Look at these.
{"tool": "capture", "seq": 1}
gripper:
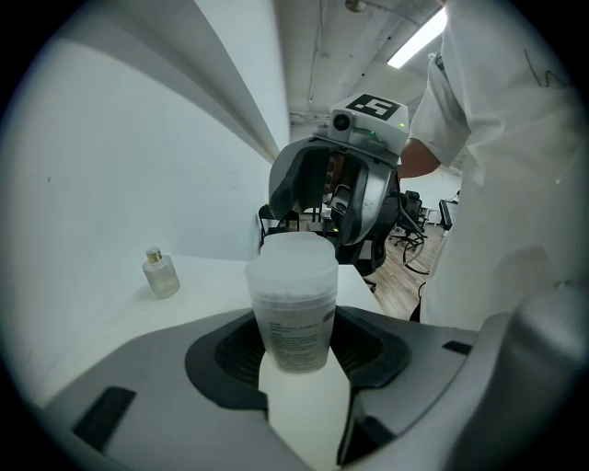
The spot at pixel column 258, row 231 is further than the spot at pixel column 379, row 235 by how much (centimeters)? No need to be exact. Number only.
57
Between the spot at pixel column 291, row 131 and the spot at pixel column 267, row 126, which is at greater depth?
spot at pixel column 291, row 131
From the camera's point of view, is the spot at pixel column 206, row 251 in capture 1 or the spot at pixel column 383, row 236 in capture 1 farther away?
spot at pixel column 383, row 236 in capture 1
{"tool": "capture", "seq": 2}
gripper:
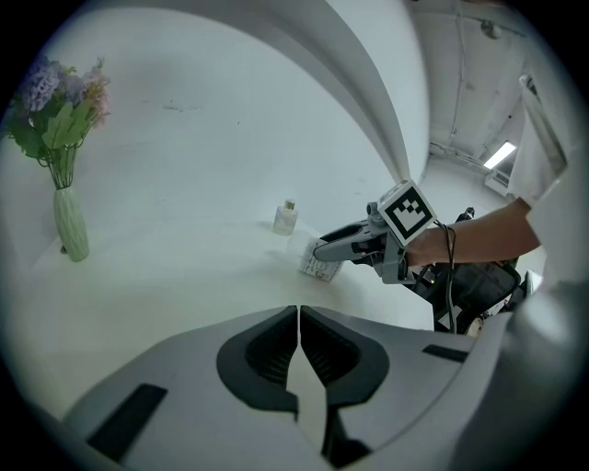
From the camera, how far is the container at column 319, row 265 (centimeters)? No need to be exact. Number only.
26
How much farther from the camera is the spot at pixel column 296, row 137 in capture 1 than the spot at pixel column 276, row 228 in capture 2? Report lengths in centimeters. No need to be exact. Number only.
338
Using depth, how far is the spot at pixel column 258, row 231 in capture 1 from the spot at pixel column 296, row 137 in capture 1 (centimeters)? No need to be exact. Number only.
382
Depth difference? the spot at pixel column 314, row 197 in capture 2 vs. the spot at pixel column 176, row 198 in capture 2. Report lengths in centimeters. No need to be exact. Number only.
37
